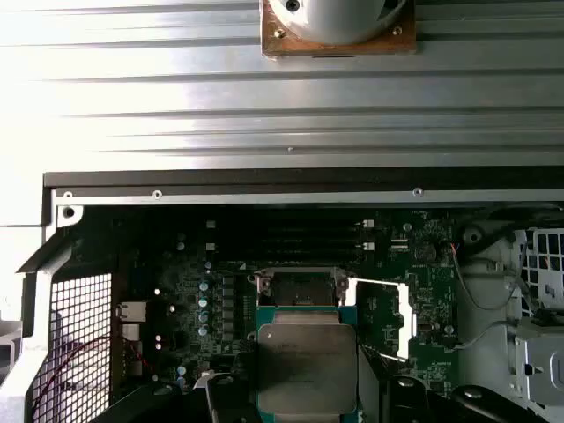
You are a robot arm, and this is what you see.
For the thin silvery cpu cover at (379, 284) and the surface at (169, 390), how much farther from the camera is the first? In centimetres, please.
roughly 22.2 centimetres
Out of the surface at (17, 301) and the surface at (77, 304), which one is the farther away?
the surface at (77, 304)
Not the pixel distance, the real one: how far is the thin silvery cpu cover at (379, 284) from the surface at (92, 15)? In centimetres, please.
roughly 41.6 centimetres
Checking: how far is the surface at (90, 278) from my camera right now? In centimetres, please.
roughly 26.7 centimetres
distance from camera to the surface at (92, 15)? In centimetres, please.
roughly 37.9 centimetres
